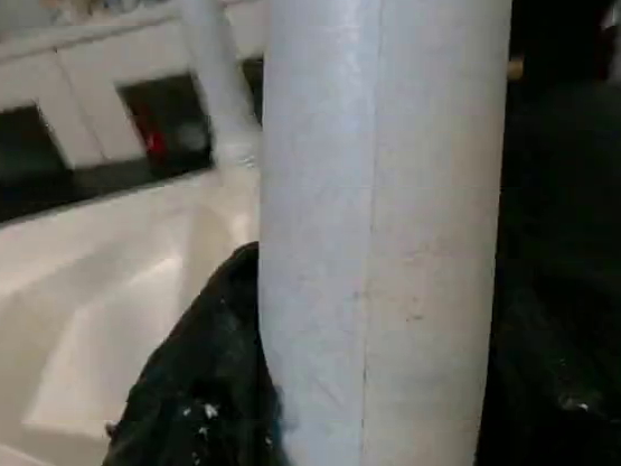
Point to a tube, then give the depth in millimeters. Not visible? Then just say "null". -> <383, 178>, 66 mm
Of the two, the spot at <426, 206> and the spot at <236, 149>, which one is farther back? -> the spot at <236, 149>
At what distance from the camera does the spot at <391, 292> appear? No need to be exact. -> 66 mm
